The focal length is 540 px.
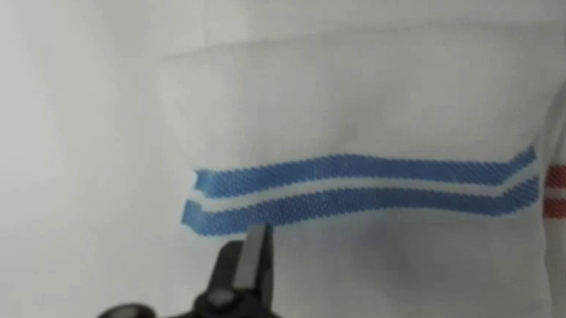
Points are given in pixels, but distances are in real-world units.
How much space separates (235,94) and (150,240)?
0.097 metres

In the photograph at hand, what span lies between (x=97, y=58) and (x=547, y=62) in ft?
0.602

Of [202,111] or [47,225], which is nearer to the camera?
[202,111]

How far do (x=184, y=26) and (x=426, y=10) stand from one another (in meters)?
0.098

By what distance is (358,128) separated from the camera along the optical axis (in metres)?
0.214

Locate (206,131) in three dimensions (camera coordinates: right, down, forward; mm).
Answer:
(-31, -11, 223)

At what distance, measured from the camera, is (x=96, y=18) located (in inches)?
9.15

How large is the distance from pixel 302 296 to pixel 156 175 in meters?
0.089

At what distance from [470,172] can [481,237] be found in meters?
0.029

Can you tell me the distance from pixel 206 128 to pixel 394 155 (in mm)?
77

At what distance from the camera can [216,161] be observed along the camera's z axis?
0.225 metres

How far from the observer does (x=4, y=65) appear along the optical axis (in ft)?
0.807

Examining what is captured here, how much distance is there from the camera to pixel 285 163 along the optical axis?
22.0 centimetres

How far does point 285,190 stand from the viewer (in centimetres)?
22.2

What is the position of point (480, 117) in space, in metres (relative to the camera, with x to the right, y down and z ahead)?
(0.077, -0.016, 0.206)

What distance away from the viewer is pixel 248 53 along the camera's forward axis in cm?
21.5

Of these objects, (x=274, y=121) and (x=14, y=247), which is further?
(x=14, y=247)

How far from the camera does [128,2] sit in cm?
22.8

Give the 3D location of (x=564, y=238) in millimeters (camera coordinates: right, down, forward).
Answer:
(123, 35, 228)

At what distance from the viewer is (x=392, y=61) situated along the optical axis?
20.7 centimetres
